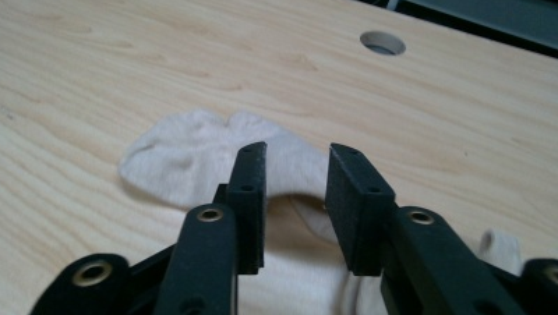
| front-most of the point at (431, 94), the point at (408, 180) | point at (408, 180) |
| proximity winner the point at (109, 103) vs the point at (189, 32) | point at (109, 103) |
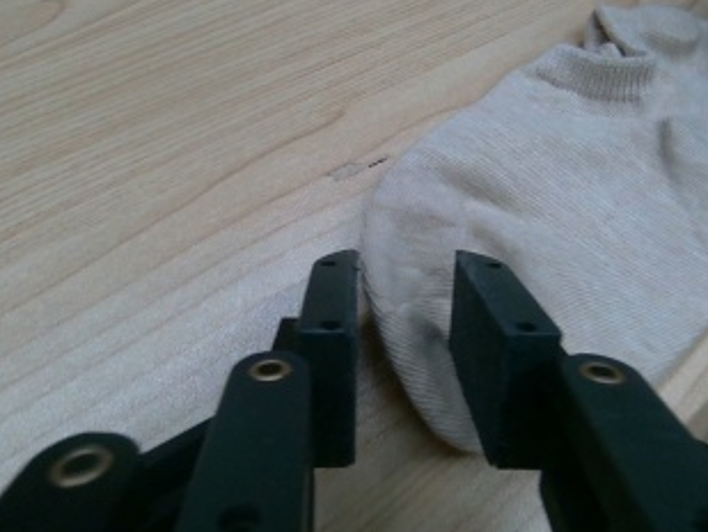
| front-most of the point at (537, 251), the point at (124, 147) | point at (537, 251) |
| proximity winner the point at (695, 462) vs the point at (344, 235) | point at (695, 462) |
